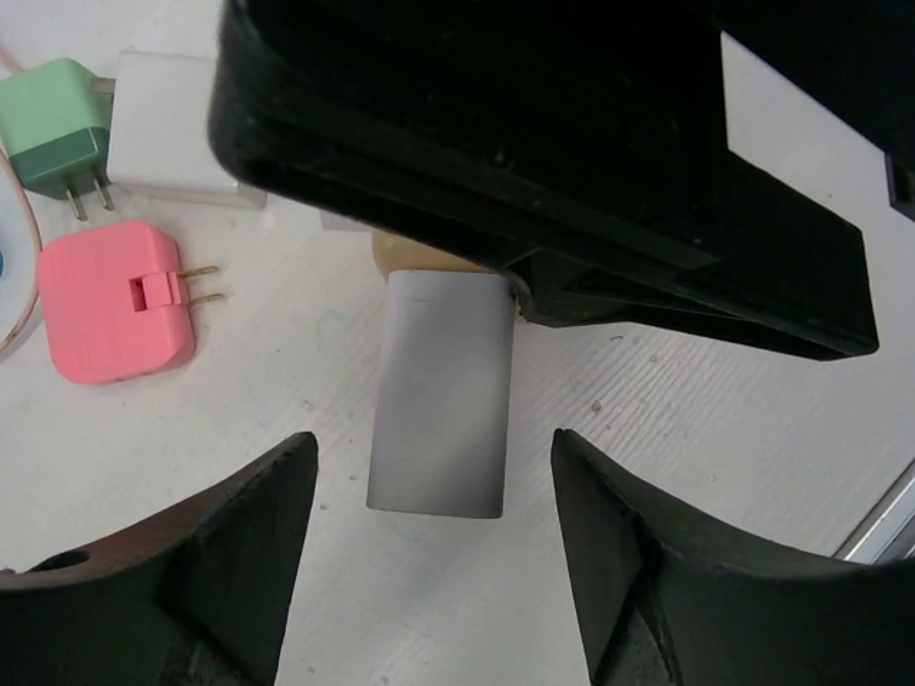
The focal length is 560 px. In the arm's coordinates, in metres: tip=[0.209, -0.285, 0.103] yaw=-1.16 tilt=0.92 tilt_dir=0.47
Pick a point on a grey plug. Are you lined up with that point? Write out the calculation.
Grey plug: pixel (441, 393)
Where the gripper would land, going straight down: (436, 439)
Offset right in the image ≈ 0.003 m
Offset up in the image ≈ 0.012 m
Image right, in the arm's axes = (cos(yaw), sin(yaw)) = (cos(-1.16), sin(-1.16)) = (0.399, -0.917)
Image up, in the arm's axes = (-sin(yaw), cos(yaw)) = (0.917, 0.399)
Move = offset right · image right + offset up · image up = 0.003 · (0.399, -0.917) + 0.012 · (0.917, 0.399) = (0.012, 0.002) m
Goal = tip + move = (0.209, -0.285) + (0.012, 0.002) = (0.221, -0.283) m
Distance to move = √(0.012² + 0.002²) = 0.012 m
Lined up (within 0.02 m)? 0.012 < 0.02, so yes
